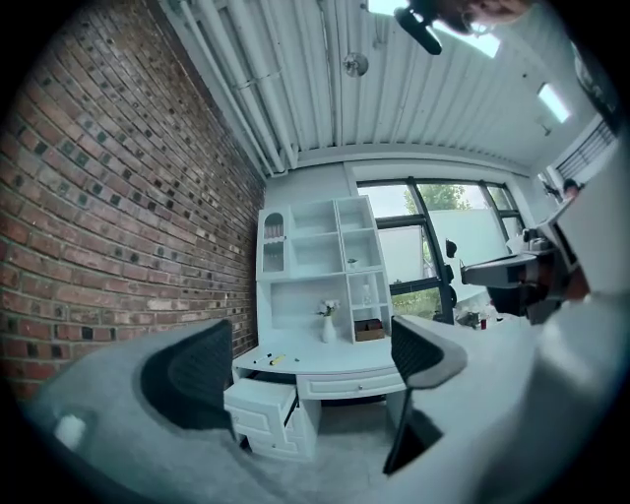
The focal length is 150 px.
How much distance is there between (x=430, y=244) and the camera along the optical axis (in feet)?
5.303

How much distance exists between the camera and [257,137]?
4.588 feet

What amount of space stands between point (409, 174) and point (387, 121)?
2.777ft

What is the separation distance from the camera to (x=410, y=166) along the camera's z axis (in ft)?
5.617

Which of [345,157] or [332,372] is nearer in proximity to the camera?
[332,372]

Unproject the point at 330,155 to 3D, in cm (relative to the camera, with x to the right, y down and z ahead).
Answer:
(20.6, -117.9, 168.8)

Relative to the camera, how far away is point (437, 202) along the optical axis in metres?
1.835

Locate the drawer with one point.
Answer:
[261, 406]

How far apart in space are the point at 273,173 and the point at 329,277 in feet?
4.449

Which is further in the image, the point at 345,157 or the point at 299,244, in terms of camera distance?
the point at 345,157

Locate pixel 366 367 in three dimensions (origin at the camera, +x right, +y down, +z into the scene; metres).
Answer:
(0.246, 0.557, 0.564)

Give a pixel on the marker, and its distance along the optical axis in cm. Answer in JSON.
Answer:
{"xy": [263, 358], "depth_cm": 73.4}

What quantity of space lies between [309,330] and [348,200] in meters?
1.170

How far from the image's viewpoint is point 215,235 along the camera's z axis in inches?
34.55

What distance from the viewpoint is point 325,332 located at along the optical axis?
1029 mm

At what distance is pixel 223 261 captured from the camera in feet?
3.105

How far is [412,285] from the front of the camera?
1507 millimetres

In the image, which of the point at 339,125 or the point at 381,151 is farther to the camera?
the point at 381,151

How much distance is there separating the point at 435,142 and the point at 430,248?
1596 millimetres
